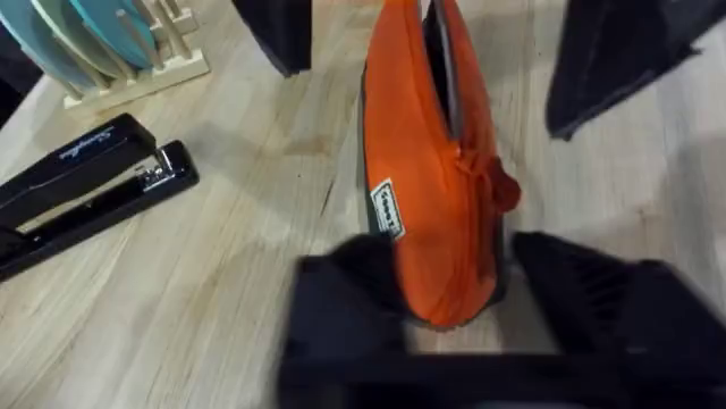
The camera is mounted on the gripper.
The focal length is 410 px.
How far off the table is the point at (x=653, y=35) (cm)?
18.9

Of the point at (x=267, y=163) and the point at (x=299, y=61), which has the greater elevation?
point at (x=299, y=61)

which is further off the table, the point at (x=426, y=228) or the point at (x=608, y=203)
point at (x=426, y=228)

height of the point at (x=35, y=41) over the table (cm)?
8.0

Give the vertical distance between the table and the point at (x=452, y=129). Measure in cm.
9.6

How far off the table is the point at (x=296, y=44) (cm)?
15.8

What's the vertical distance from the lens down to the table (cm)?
25.8

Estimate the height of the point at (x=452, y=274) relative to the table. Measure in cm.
6.6

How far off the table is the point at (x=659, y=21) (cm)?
19.1

